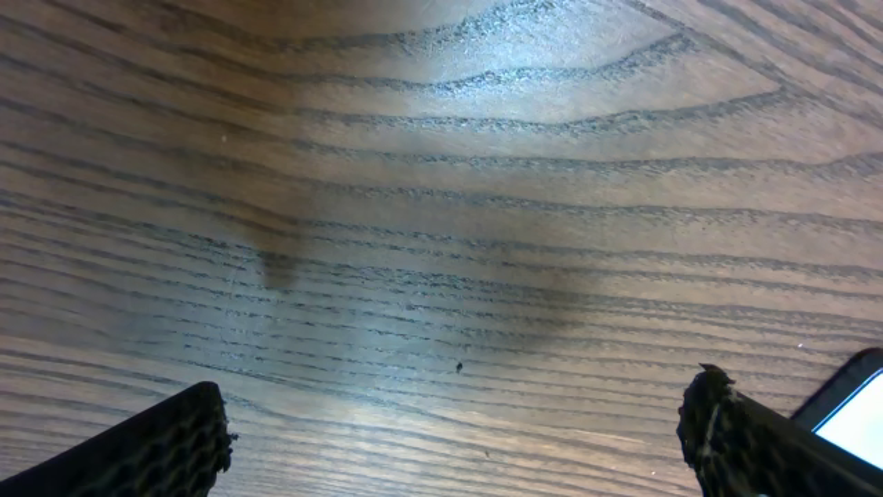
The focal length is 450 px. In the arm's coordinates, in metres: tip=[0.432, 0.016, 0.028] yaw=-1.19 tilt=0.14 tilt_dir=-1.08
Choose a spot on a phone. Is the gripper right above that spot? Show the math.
Phone: pixel (842, 413)
Going straight down, the gripper lands at: (422, 318)
Offset right in the image ≈ 0.151 m
Offset up in the image ≈ -0.050 m
Image right, in the arm's axes = (cos(yaw), sin(yaw)) = (cos(-1.19), sin(-1.19)) = (0.372, -0.928)
Image up, in the arm's axes = (-sin(yaw), cos(yaw)) = (0.928, 0.372)
Move = offset right · image right + offset up · image up = 0.151 · (0.372, -0.928) + (-0.050) · (0.928, 0.372) = (0.010, -0.159) m
Goal = tip + move = (0.432, 0.016) + (0.010, -0.159) = (0.442, -0.143) m
Length of the move = √(0.010² + (-0.159)²) = 0.159 m
Lined up (within 0.02 m)? 0.159 ≥ 0.02, so no
